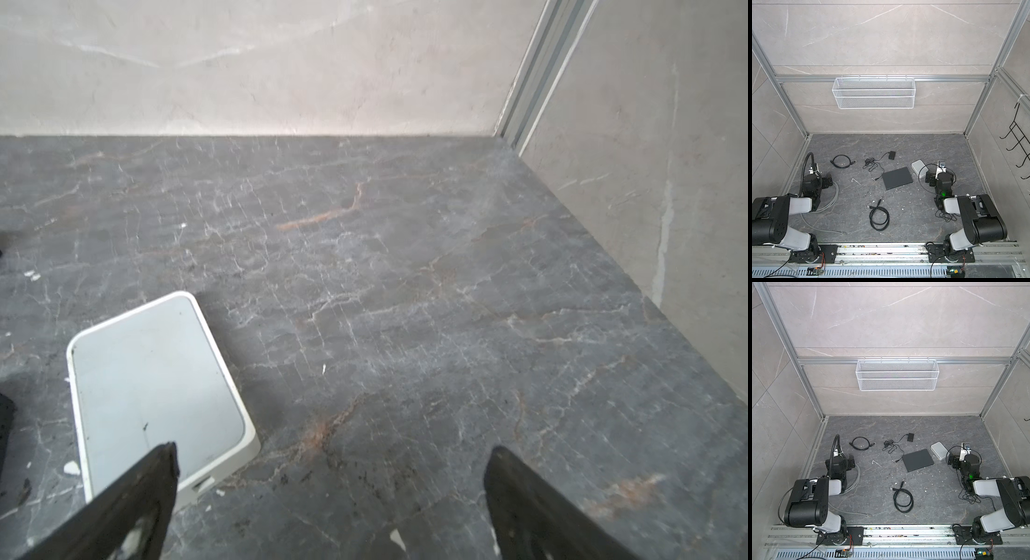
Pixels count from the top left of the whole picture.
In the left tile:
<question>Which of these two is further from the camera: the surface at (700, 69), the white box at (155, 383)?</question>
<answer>surface at (700, 69)</answer>
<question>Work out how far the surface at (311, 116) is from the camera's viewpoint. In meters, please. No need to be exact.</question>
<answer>0.39</answer>
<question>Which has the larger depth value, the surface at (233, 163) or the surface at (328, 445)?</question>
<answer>surface at (233, 163)</answer>
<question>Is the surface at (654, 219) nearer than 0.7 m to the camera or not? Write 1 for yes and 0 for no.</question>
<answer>1</answer>
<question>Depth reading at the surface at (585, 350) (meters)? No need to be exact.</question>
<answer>0.24</answer>
